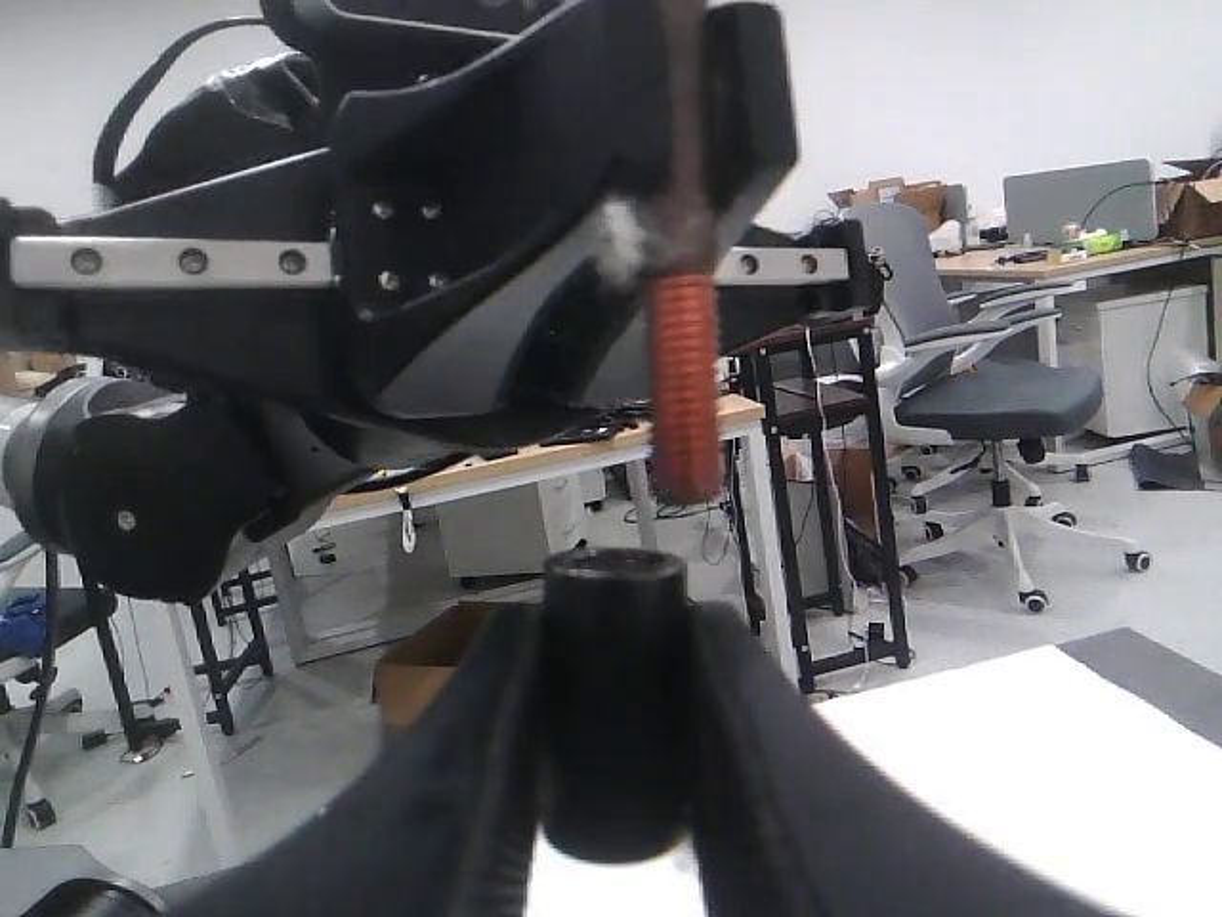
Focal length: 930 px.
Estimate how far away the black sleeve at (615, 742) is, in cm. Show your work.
Physical size ≈ 3.4 cm
Edges: (615, 549), (615, 862)
Size in pixels = 862 - 549 = 313 px
Depth = focal length × physical size / size in pixels = 930 × 3.4 / 313 = 10.1 cm
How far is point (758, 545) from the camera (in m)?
1.957
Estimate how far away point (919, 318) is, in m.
2.478
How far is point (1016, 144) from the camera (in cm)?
440.4
